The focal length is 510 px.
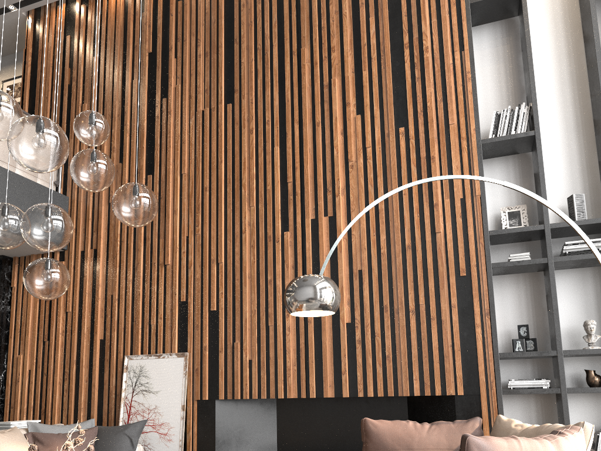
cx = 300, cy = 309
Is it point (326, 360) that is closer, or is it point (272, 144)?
point (326, 360)

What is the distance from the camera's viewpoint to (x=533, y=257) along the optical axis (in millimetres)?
4476

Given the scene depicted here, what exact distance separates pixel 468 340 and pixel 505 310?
65 centimetres

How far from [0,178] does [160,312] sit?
6.42ft

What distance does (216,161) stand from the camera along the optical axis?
5133 mm

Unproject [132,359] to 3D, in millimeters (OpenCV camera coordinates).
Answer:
(-1667, 500, 5094)

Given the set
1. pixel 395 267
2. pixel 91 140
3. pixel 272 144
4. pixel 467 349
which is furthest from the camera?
pixel 272 144

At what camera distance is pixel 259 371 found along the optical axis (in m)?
4.67

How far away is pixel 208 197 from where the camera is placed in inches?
201

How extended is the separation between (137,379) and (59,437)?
0.92m

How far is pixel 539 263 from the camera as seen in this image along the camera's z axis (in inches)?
163

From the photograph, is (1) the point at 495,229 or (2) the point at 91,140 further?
(1) the point at 495,229

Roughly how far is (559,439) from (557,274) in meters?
2.64

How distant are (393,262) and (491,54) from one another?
2.30 m

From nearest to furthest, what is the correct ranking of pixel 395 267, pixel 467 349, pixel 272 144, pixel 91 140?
pixel 91 140 → pixel 467 349 → pixel 395 267 → pixel 272 144

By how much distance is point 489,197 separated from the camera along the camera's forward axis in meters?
4.67

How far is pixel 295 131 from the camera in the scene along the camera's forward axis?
4852mm

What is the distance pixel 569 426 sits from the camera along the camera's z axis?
7.71 feet

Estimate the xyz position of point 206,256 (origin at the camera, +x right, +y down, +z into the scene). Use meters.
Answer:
(-0.92, -0.51, 4.99)

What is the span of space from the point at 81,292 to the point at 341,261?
9.45ft

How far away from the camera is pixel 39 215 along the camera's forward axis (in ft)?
7.99

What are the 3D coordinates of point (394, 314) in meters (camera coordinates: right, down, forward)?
(0.79, 0.04, 4.33)

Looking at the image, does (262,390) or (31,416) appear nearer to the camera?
(262,390)
